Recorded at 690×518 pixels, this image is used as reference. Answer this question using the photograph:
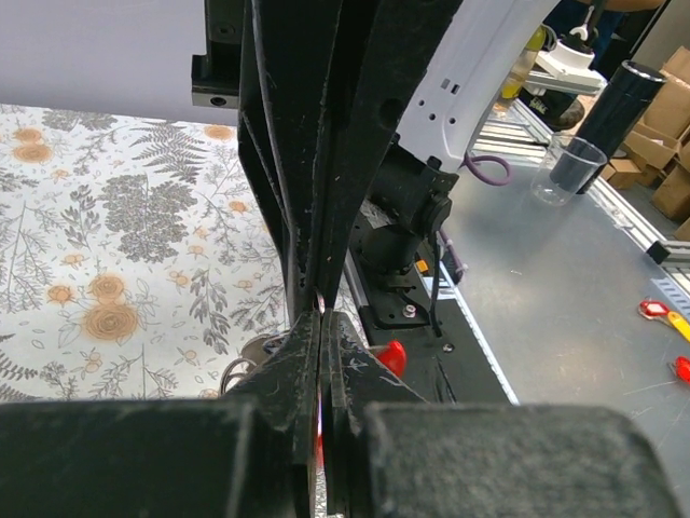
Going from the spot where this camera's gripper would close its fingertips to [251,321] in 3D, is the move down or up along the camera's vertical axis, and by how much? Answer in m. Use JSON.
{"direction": "down", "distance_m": 0.039}

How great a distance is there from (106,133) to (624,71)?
751mm

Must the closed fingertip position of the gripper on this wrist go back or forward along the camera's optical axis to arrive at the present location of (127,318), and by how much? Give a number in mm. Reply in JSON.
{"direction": "forward", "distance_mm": 257}

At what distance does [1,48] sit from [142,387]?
509 millimetres

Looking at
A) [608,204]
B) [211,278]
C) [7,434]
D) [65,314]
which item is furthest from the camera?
[608,204]

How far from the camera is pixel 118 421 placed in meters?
0.03

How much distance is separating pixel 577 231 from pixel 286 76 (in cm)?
71.4

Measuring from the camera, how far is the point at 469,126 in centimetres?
42.1

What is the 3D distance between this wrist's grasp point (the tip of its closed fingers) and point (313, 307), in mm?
10

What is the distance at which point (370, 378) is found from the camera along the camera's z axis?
0.09 meters

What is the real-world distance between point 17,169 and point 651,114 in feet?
12.91

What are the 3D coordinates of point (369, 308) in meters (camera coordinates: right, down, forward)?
(0.025, 0.052, 0.489)

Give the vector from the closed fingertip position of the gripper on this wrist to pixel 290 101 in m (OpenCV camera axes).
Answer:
(-0.008, -0.062, -0.026)

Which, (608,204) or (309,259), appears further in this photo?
(608,204)

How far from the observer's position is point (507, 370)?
47.5 cm

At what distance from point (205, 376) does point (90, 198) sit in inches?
10.35

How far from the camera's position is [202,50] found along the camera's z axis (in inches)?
25.24

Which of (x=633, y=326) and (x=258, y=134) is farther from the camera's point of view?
(x=633, y=326)

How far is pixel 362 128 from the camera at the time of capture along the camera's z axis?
13.1 centimetres

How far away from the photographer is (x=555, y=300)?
1.908 feet

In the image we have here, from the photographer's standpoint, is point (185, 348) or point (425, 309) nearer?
point (185, 348)

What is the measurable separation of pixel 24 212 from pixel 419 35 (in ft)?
1.62

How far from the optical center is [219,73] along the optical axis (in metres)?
0.17

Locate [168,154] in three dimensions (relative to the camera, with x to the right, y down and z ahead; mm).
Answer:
(-231, -136, 600)

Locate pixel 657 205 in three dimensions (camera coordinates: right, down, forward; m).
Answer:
(1.997, -0.341, 2.993)

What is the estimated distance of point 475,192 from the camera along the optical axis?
73.6 centimetres

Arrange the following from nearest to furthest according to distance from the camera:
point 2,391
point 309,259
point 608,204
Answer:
point 309,259, point 2,391, point 608,204
